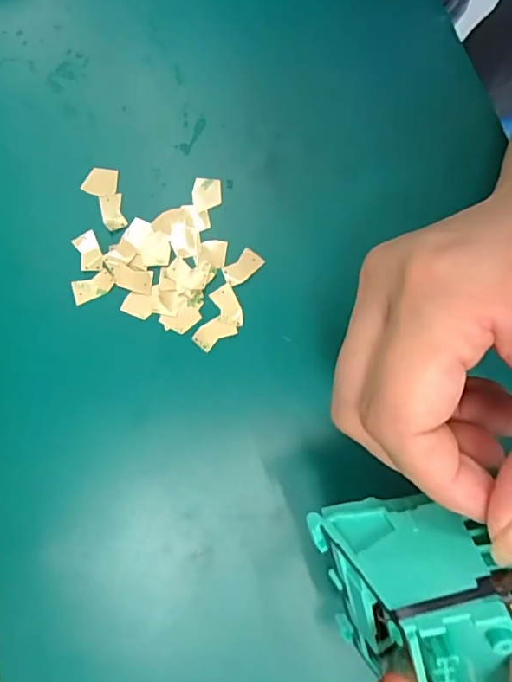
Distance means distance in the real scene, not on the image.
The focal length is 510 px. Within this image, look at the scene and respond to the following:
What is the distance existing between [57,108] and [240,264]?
4.91 inches

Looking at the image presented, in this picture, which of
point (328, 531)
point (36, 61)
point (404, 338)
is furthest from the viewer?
point (36, 61)

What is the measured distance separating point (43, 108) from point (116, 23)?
0.198 ft

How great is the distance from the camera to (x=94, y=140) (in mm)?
239

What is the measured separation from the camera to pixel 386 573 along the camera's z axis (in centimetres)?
16.0

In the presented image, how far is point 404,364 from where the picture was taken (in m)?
0.141

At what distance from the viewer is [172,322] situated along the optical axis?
0.784ft

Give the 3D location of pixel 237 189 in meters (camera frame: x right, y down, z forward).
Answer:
(-0.010, -0.078, 0.248)

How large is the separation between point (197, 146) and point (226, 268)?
6.6 centimetres

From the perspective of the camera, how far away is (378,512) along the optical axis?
174 mm

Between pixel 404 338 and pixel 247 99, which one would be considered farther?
pixel 247 99

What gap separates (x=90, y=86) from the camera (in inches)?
9.39

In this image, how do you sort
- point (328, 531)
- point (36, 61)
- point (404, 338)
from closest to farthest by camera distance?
1. point (404, 338)
2. point (328, 531)
3. point (36, 61)

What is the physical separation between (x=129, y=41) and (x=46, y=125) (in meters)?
0.063

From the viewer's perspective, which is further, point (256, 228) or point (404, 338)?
point (256, 228)

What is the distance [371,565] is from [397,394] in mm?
54

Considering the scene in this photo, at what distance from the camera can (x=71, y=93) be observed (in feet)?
0.782

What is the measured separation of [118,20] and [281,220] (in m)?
0.140

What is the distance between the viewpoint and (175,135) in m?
0.246

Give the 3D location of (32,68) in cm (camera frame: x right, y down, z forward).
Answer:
(-11.9, -14.6, 24.0)

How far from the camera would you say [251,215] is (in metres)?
0.248

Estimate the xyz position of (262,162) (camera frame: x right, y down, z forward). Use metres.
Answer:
(0.002, -0.093, 0.249)
